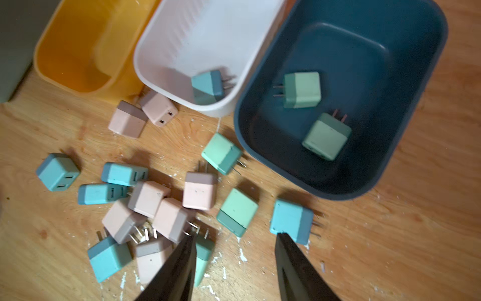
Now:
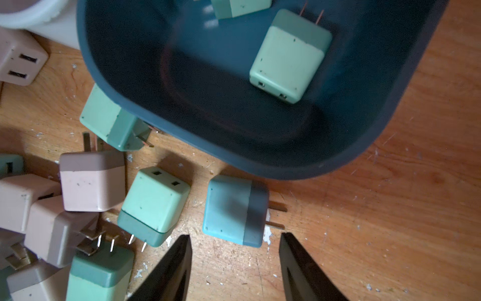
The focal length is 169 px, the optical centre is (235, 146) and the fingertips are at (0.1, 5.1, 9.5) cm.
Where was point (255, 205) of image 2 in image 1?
[305, 218]
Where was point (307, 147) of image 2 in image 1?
[337, 187]
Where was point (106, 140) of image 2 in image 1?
[216, 167]
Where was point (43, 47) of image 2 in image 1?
[176, 107]
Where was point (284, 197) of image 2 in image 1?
[319, 218]
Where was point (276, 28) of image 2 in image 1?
[321, 121]
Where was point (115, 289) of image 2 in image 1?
[206, 263]
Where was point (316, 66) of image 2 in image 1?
[343, 144]
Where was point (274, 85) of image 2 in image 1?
[319, 150]
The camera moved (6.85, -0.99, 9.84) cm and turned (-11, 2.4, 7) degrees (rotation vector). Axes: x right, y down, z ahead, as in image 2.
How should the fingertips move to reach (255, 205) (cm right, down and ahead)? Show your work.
Same point in image 1: (305, 218)
Lens distortion: small
Corrected for the turn = (305, 218) rotated by (11, -2.4, -7) degrees = (299, 174)
Parallax in x = 299 - 255 = 44 px
Pixels from centre = 299 - 235 = 64 px
Depth = (focal length * move right - pixels from centre * move ahead) / parallax = (169 * 6.85 - 64 * 9.84) / 44 = (1157.65 - 629.76) / 44 = 527.89 / 44 = 12.0 cm
Right of the camera ~ 1.5 cm
Down from the camera ~ 3.9 cm
Offset = (right, down, depth) - fingertips = (1.5, 3.9, 12.0) - (0.1, 5.1, 9.5) = (1.4, -1.2, 2.5) cm
If I closed now, would that point be between the fingertips? no
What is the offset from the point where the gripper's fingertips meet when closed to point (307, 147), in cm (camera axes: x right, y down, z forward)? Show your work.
Same point in image 1: (337, 187)
Lens distortion: small
Corrected for the turn = (337, 187) rotated by (11, -2.4, -7) degrees = (328, 142)
Parallax in x = 328 - 307 = 21 px
Pixels from centre = 328 - 235 = 93 px
Depth = (focal length * move right - pixels from centre * move ahead) / parallax = (169 * 6.85 - 93 * 9.84) / 21 = (1157.65 - 915.12) / 21 = 242.53 / 21 = 11.5 cm
Right of the camera = (x - centre x) * depth / focal length = (307 - 235) * 11.5 / 169 = 4.9 cm
Down from the camera = (y - centre y) * depth / focal length = (147 - 146) * 11.5 / 169 = 0.1 cm
Offset = (right, down, depth) - fingertips = (4.9, 0.1, 11.5) - (0.1, 5.1, 9.5) = (4.8, -5.0, 2.0) cm
If I closed now, would that point be between the fingertips? no
